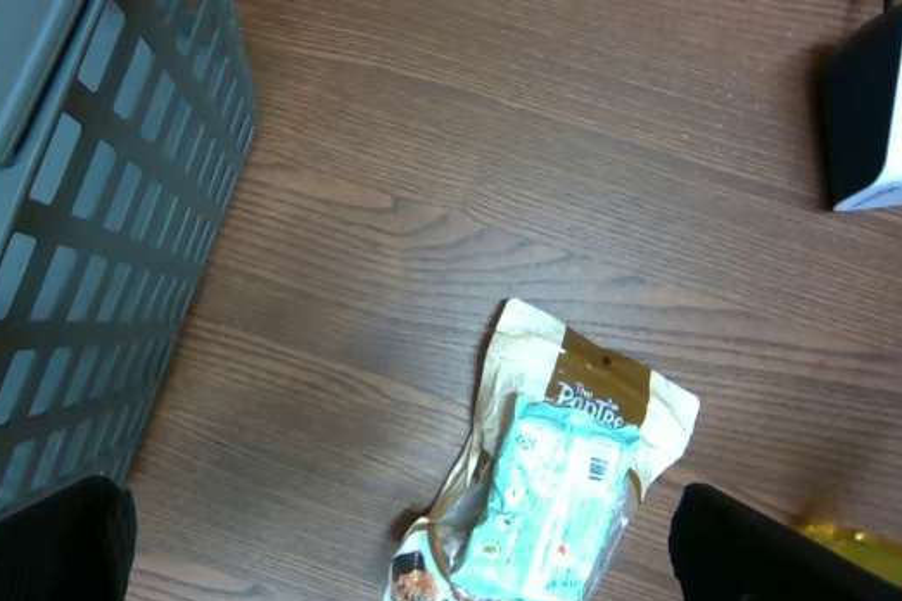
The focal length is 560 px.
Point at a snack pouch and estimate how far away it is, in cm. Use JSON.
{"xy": [581, 420], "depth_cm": 34.7}
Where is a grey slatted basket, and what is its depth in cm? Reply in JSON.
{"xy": [23, 261], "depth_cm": 16.9}
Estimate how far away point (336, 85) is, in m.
0.403
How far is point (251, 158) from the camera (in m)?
0.400
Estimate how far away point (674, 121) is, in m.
0.404
